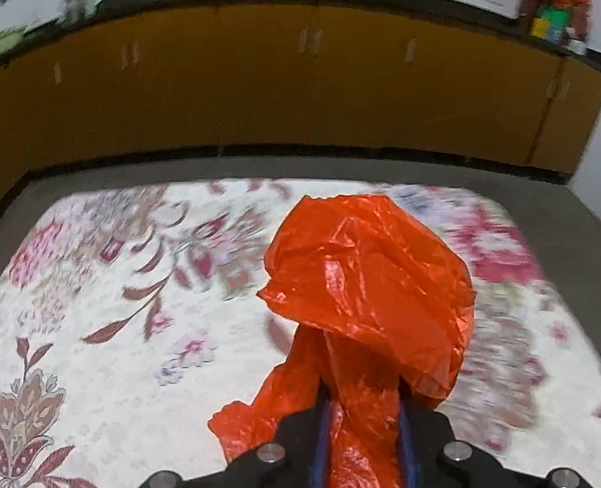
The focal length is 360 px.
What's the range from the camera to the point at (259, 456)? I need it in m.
0.073 m
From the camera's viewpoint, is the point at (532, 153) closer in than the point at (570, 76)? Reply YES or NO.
NO
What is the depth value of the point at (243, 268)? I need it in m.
0.276 m
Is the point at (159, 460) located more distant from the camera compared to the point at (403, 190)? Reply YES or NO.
NO
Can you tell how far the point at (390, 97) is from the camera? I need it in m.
1.417 m
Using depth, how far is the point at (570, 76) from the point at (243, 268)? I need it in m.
1.850 m
